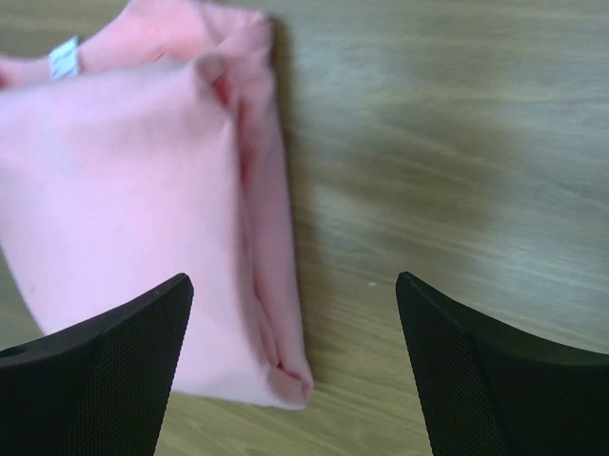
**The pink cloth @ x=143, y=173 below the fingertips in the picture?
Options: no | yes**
no

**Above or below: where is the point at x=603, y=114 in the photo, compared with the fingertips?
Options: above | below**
above

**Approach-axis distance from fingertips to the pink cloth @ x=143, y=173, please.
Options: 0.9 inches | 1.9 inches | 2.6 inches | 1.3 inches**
2.6 inches

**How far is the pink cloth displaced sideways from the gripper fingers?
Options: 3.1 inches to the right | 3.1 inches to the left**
3.1 inches to the left

